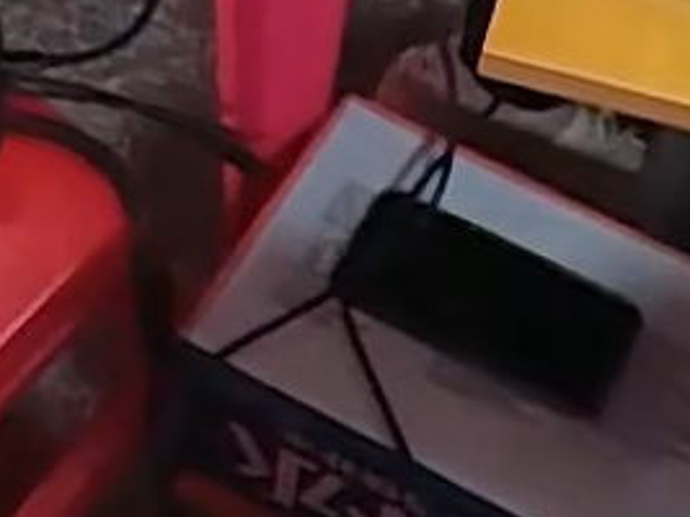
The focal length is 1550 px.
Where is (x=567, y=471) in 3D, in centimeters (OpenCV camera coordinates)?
(11.6, 11.2, 82.0)

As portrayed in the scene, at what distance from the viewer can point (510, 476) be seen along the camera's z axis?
81.7 cm

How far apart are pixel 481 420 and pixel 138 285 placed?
19.8cm

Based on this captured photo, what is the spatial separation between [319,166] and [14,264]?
19.3cm

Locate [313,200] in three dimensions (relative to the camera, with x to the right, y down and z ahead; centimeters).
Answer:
(-1.8, -3.3, 87.4)

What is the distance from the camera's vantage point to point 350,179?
0.884 meters

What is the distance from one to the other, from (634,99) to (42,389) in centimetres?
55.0

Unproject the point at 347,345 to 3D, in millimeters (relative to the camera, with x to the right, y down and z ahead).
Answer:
(1, 47, 851)

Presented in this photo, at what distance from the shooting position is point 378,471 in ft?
2.710

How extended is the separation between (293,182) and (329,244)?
1.69 inches

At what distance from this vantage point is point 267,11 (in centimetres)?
86.6

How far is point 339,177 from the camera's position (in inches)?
34.82

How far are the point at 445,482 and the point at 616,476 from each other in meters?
0.090

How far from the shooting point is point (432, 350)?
85.2 cm

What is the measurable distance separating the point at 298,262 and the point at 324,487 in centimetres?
12.7

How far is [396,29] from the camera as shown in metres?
1.225

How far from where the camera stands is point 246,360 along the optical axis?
835 millimetres

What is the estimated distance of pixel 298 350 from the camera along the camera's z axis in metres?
0.844
